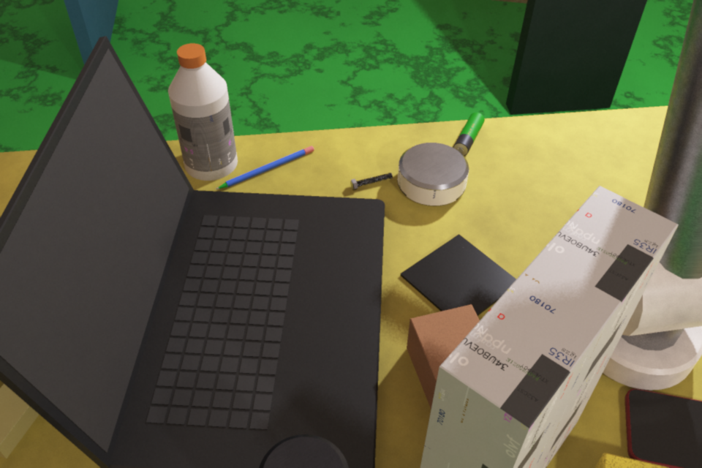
<question>Give me the range from the camera to the tile at (458,277). Measure in centimeters.</question>
<answer>Looks like 77.0cm.</answer>
<question>what's the real distance point (519,262) to point (581,227)
Measure in centimeters.</question>
<answer>Best guess: 33.9cm.</answer>
<question>Quick check: how far is the can at (433,174) from the tile at (458,277) in centimeters?</question>
<answer>It's about 13.7cm.</answer>
